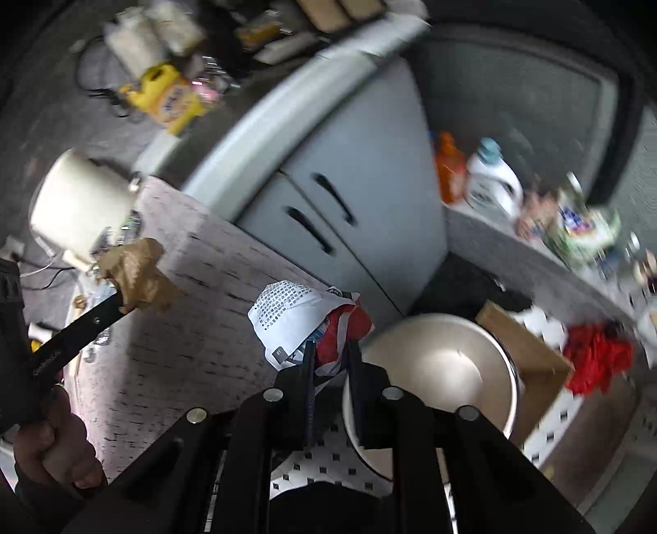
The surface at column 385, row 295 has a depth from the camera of 69cm.
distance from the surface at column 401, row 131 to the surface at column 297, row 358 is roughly 45cm
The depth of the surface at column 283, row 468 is 98cm.
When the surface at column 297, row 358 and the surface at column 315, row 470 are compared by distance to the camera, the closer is the surface at column 297, row 358.
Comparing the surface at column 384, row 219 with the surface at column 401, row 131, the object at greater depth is the surface at column 384, row 219.
